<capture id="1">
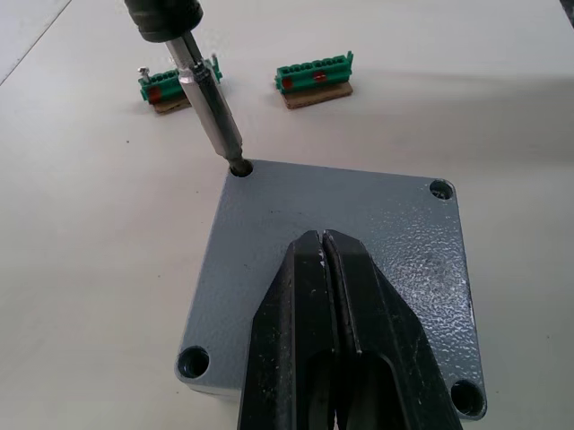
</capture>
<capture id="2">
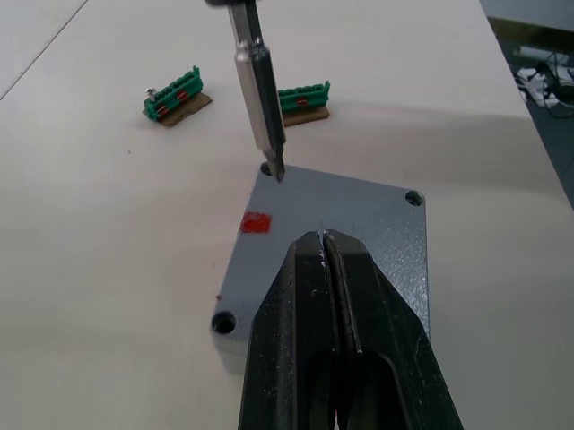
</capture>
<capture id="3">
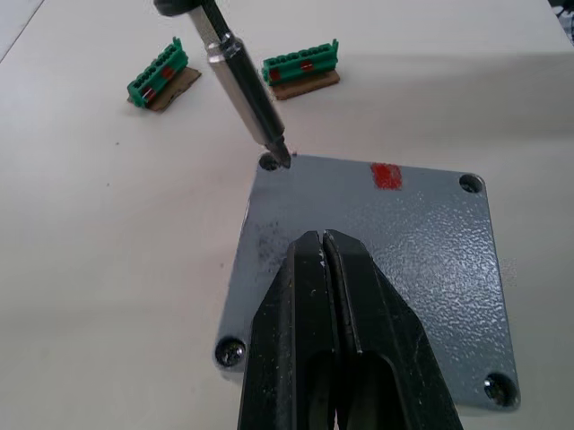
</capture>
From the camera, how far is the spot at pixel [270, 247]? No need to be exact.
0.10 meters
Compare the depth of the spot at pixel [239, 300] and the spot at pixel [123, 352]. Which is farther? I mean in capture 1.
the spot at pixel [123, 352]
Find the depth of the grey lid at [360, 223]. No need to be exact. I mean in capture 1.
0.10 meters
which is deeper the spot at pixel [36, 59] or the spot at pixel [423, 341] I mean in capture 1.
the spot at pixel [36, 59]
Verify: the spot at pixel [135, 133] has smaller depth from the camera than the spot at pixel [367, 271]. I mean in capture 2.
no
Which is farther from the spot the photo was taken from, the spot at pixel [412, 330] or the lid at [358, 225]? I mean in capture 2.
the lid at [358, 225]
